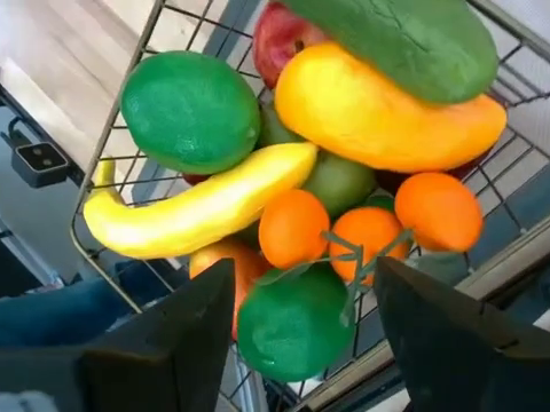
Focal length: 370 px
Query: How much farther than the spot at [73, 142] is the spot at [39, 267] from the camera, in centimeters? Answer in JSON.
Result: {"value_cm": 163.4}
Query: Verify: the spot at [89, 54] has smaller depth from the camera than the spot at [272, 356]. Answer in JSON.
Result: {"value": false}
Query: Please tell me the depth of the spot at [70, 139] as seen from the camera. Answer in centimeters. Answer in JSON.
Result: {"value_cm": 44.4}
Query: i need the depth for the spot at [57, 87]
Answer in centimeters. Answer in JSON.
Result: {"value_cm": 42.8}
Query: quick q: the spot at [93, 21] under 16 centimetres from the cam? Answer in JSON.
Result: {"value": false}
